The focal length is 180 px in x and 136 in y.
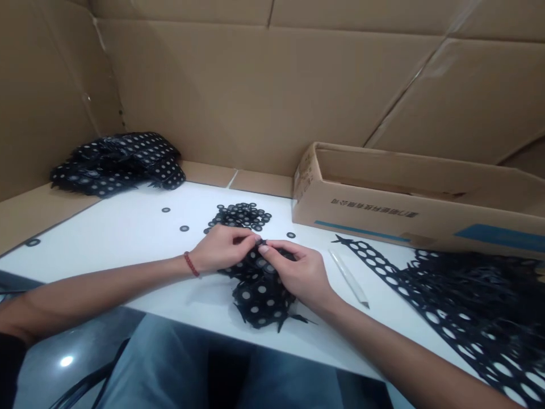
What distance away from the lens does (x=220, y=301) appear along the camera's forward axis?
9.80 inches

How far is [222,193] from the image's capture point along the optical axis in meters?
0.50

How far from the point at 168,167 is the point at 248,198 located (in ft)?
0.80

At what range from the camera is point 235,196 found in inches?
19.50

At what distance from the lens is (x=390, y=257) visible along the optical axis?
1.414 ft

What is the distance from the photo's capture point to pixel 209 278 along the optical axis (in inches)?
10.72

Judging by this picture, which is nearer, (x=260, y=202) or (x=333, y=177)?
(x=260, y=202)

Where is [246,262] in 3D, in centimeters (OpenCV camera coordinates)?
(-3.9, 11.0, 25.7)

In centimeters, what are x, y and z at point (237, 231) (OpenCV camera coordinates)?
(-5.1, 5.2, 25.3)

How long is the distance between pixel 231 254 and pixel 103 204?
364 mm

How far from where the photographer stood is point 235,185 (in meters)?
0.55

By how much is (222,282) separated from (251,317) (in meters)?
0.07

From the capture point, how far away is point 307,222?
1.467 feet

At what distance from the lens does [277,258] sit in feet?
0.83

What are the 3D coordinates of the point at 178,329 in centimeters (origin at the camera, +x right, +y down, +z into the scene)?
(-19.6, 35.1, 34.4)

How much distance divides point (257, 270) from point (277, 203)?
284 millimetres

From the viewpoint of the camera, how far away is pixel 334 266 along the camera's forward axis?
36.7cm

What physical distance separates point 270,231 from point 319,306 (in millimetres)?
200

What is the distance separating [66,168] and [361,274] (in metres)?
0.67
